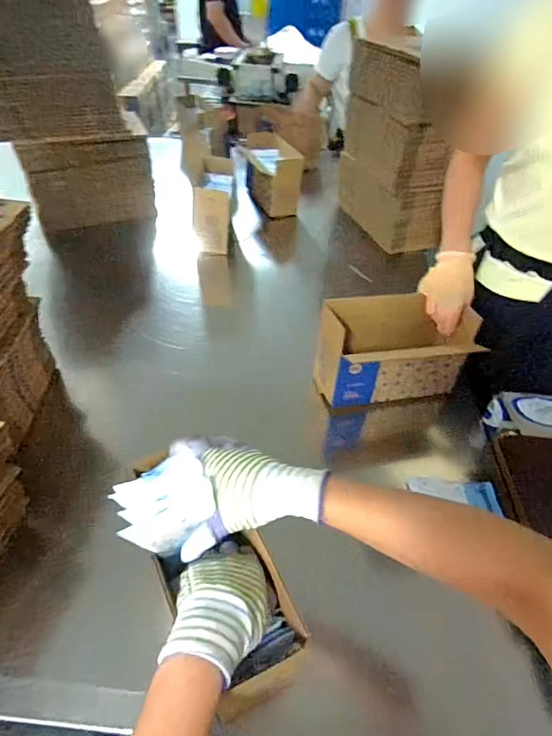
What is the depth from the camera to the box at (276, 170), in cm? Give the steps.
Edges: (272, 133), (272, 219)
Actual size parallel to the image plane ≈ 27.4 cm
Size in the image = 219 − 133 = 86 px
Focal length ≈ 430 px
Distance = focal length × actual size ÷ size in the image = 430 × 27.4 ÷ 86 = 137.0 cm
